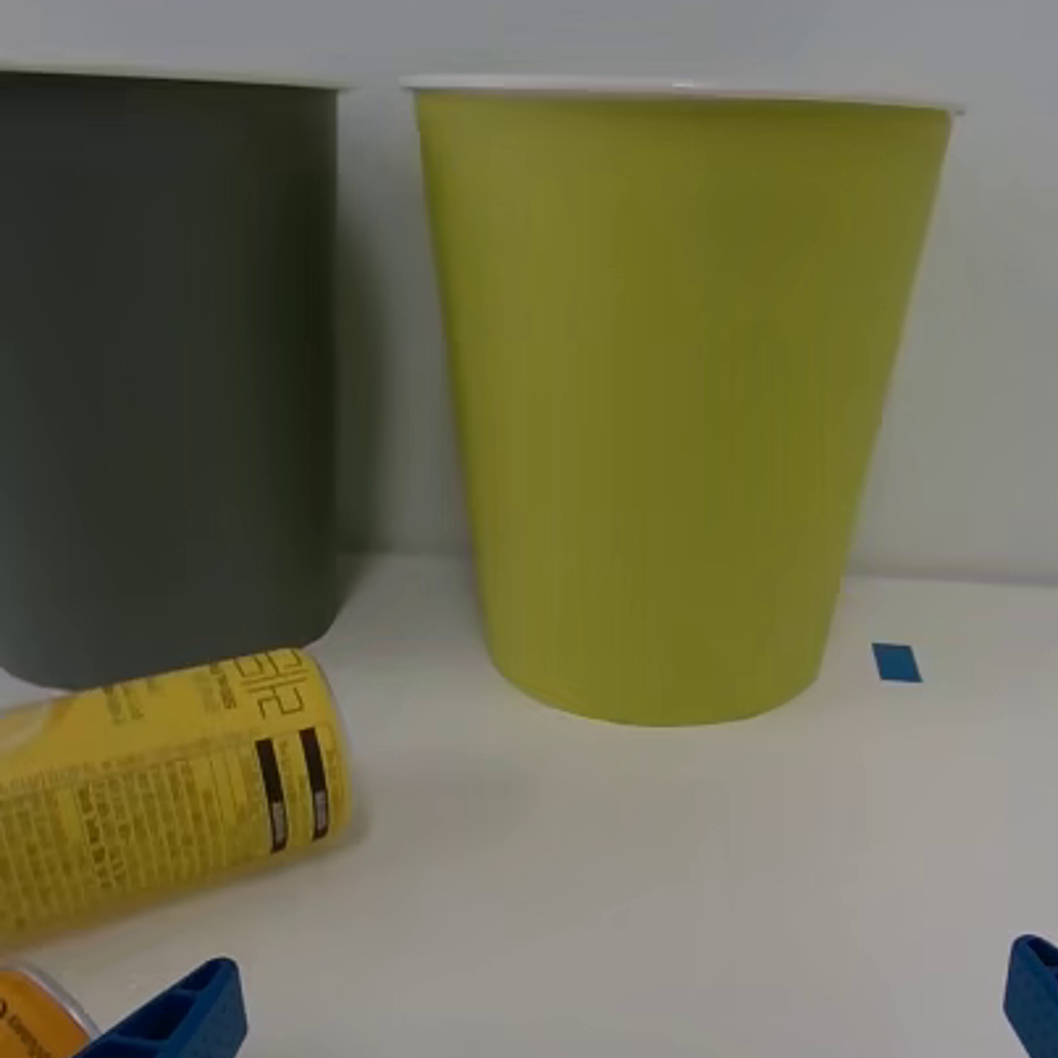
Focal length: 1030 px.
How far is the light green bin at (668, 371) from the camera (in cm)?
36.8
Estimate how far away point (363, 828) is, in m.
0.36
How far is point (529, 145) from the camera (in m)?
0.30
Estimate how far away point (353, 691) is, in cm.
44.1
